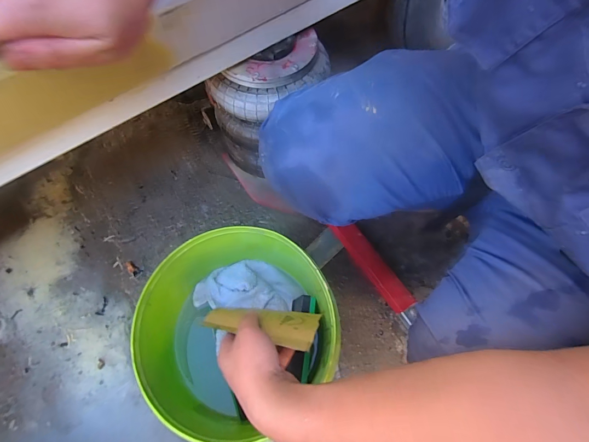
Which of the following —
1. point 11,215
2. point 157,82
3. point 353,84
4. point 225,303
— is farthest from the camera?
point 11,215

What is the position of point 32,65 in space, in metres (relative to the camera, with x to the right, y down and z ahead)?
(-0.182, -0.108, 0.216)

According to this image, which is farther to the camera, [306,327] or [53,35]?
[306,327]

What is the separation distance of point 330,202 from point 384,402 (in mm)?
225

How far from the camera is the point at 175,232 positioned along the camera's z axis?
70.5 cm

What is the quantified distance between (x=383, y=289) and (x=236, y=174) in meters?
0.42

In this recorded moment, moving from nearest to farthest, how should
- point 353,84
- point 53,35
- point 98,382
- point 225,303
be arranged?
point 53,35 → point 353,84 → point 225,303 → point 98,382

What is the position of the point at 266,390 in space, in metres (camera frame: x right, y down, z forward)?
(-0.025, 0.152, 0.279)

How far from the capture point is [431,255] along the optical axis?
693mm

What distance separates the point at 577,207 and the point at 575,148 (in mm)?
45

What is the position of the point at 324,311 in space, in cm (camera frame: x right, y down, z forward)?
(4.3, 13.0, 44.5)

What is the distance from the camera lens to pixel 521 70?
219 millimetres

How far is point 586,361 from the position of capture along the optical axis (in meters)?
0.21

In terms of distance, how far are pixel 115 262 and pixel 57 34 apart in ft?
1.89

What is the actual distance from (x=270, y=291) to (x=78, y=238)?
1.635 feet

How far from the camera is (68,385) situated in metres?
0.59

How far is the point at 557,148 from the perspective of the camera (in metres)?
0.22

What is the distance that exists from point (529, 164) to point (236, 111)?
424mm

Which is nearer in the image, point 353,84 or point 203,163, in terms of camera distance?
point 353,84

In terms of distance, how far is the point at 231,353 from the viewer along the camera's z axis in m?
0.31

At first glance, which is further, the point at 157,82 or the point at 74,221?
the point at 74,221

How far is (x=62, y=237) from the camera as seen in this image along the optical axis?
708mm

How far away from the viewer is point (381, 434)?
0.727 ft
